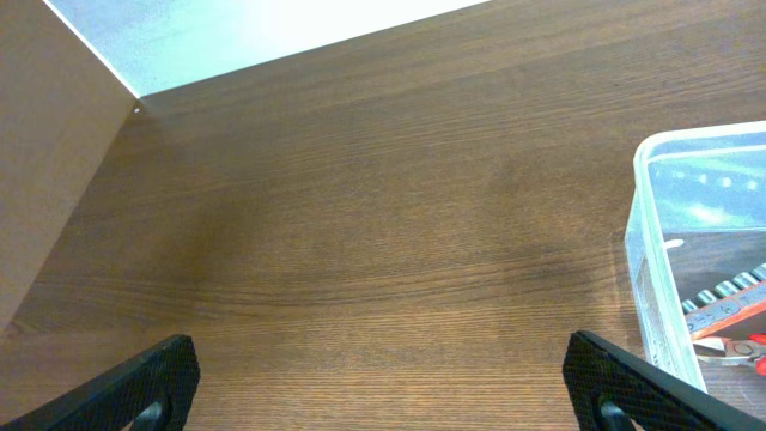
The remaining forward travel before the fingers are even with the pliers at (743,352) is 10.8 centimeters.
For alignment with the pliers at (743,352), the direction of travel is right.
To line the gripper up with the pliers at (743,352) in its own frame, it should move 22.4 centimeters to the right and 10.9 centimeters down.
